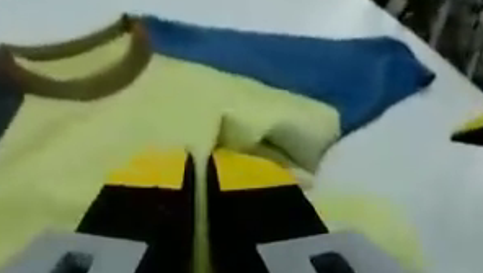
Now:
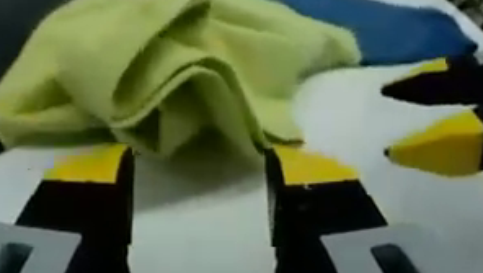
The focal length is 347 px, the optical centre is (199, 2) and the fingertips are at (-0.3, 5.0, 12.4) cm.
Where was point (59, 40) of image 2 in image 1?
[15, 205]
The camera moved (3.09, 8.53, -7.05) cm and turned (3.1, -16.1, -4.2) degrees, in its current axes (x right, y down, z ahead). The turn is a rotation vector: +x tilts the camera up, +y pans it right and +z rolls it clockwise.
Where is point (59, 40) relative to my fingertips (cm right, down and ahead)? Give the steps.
In image 1: (15, 205)
Lens distortion: too large to triangulate
Depth ≈ 22.6 cm
Right of the camera ≈ -9.7 cm
Down from the camera ≈ 2.6 cm
Offset = (right, down, depth) - fingertips = (-9.7, 2.6, 22.6) - (-0.3, 5.0, 12.4) = (-9.4, -2.4, 10.2) cm
Between the fingers? no
